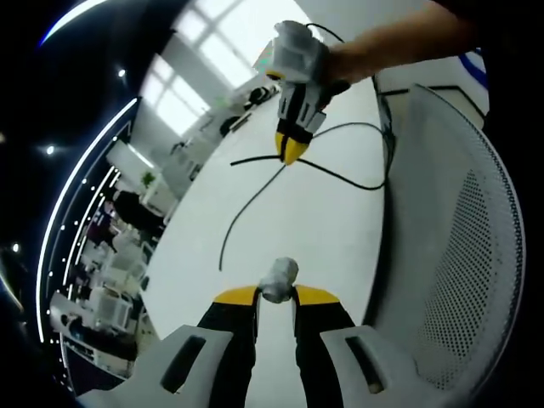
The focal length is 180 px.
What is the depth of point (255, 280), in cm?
40.6
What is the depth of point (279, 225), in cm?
46.7
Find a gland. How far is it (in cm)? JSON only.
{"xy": [279, 279], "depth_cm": 11.0}
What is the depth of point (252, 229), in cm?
52.1
